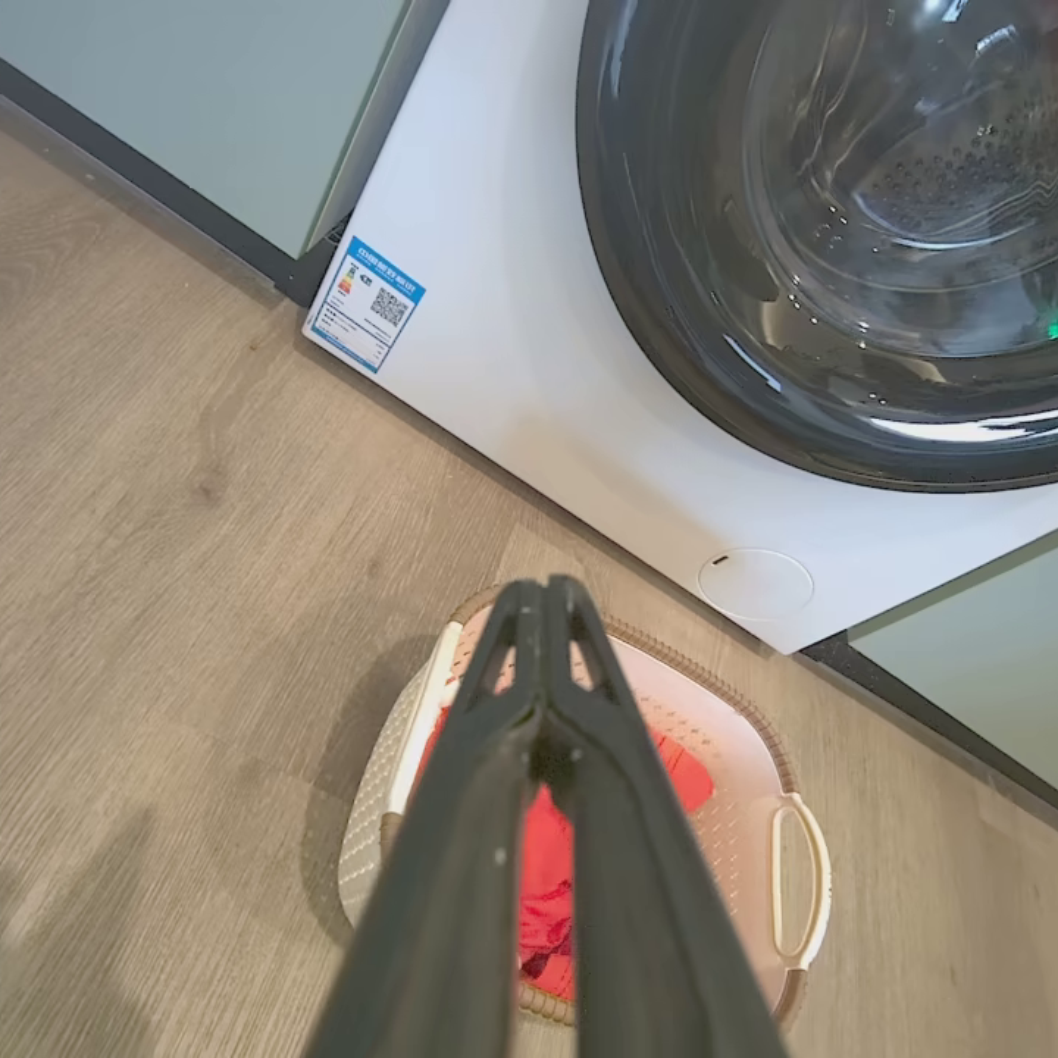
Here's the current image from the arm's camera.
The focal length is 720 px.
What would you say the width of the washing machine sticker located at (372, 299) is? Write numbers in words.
seven centimetres

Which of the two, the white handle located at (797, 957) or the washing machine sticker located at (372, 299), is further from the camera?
the washing machine sticker

